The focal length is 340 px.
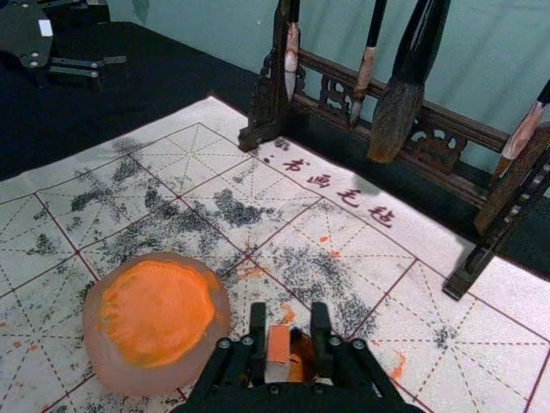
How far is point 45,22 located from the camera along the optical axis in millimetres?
281

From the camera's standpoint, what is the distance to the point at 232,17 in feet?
1.688

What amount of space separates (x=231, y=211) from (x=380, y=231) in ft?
0.443

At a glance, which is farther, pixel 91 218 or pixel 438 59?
pixel 438 59

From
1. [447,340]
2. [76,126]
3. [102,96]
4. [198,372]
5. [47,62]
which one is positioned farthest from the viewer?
[102,96]

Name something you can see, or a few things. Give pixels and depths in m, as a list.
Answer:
- ink dish (157,323): 0.217 m
- orange-ended block (279,346): 0.141 m

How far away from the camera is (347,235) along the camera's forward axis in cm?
29.4

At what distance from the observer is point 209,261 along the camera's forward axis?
0.900ft

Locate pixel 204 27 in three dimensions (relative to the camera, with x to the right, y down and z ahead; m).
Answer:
(-0.115, -0.303, 0.569)

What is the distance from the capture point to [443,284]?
0.260 metres

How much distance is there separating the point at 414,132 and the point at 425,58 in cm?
6.5

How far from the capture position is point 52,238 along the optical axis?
28.6 centimetres

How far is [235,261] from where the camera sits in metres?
0.275

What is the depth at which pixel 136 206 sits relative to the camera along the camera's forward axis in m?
0.318

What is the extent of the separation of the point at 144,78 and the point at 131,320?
41.5 cm

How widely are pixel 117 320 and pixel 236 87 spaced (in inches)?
14.82

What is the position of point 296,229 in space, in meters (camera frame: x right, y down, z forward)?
(0.021, 0.020, 0.297)

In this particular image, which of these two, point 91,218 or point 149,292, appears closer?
point 149,292
